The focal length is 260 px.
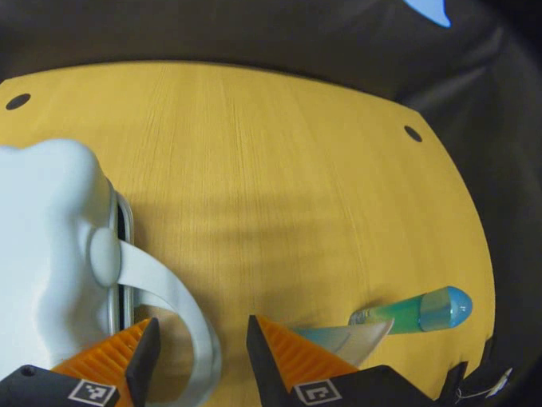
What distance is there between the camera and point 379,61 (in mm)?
407

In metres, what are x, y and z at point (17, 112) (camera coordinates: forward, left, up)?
(0.250, 0.416, 0.199)

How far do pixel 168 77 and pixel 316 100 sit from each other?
26.5cm

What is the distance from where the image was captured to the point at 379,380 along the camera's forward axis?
2.74 inches

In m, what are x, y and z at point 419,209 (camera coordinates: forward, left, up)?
(0.361, -0.241, -0.006)

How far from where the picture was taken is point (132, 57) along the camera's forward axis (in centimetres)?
35.0

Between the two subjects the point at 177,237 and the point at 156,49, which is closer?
the point at 177,237

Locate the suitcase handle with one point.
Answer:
(191, 325)

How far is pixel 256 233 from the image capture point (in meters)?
0.26

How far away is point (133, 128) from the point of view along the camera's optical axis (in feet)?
0.95

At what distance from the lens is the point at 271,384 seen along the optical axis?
0.264 feet

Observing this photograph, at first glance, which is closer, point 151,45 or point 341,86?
point 151,45

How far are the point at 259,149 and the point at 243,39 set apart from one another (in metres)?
0.24

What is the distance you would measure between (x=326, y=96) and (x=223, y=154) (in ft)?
0.92

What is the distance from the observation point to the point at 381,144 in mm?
419

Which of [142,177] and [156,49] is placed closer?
[142,177]

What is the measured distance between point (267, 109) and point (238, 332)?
1.122ft

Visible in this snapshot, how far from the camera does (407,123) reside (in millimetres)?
507
